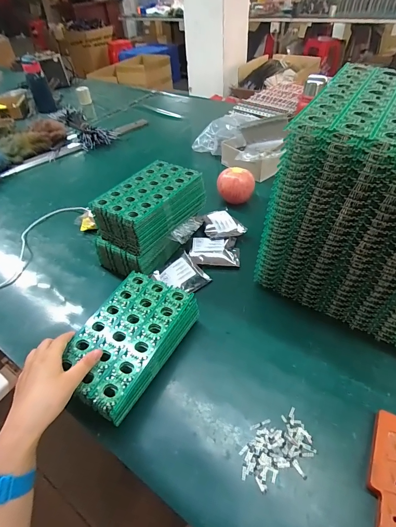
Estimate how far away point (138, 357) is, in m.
0.44
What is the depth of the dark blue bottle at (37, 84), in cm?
133.2
